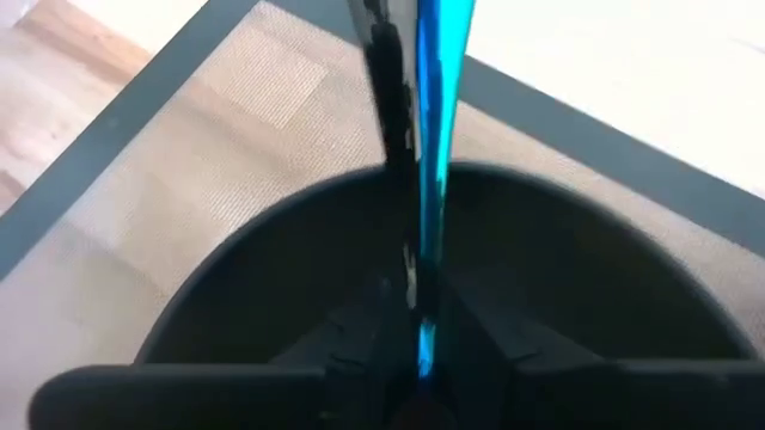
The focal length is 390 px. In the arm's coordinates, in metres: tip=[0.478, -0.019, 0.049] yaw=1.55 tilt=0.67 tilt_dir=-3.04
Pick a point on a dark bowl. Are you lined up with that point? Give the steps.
Dark bowl: pixel (215, 298)
Going straight down, the gripper lands at: (417, 282)
Offset right in the picture: about -0.053 m
Offset up in the picture: about -0.005 m
Picture right, in the arm's axes = (cos(yaw), sin(yaw)) = (cos(1.55), sin(1.55)) = (0.021, 1.000)
Picture up, in the arm's axes = (-sin(yaw), cos(yaw)) = (-1.000, 0.021)
Move = offset right * picture right + offset up * picture up = -0.053 * (0.021, 1.000) + (-0.005) * (-1.000, 0.021) = (0.004, -0.053) m
Goal = tip + move = (0.478, -0.019) + (0.004, -0.053) = (0.482, -0.072) m
Distance to move = sqrt(0.004^2 + (-0.053)^2) = 0.053 m
Lined up (within 0.02 m)? 0.053 >= 0.02, so no
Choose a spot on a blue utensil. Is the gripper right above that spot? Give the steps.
Blue utensil: pixel (427, 179)
Going straight down, the gripper lands at: (417, 282)
Offset right in the picture: about 0.004 m
Offset up in the picture: about 0.022 m
Picture right, in the arm's axes = (cos(yaw), sin(yaw)) = (cos(1.55), sin(1.55)) = (0.021, 1.000)
Picture up, in the arm's axes = (-sin(yaw), cos(yaw)) = (-1.000, 0.021)
Move = offset right * picture right + offset up * picture up = 0.004 * (0.021, 1.000) + 0.022 * (-1.000, 0.021) = (-0.022, 0.004) m
Goal = tip + move = (0.478, -0.019) + (-0.022, 0.004) = (0.456, -0.015) m
Distance to move = sqrt((-0.022)^2 + 0.004^2) = 0.022 m
Lined up (within 0.02 m)? 0.022 >= 0.02, so no
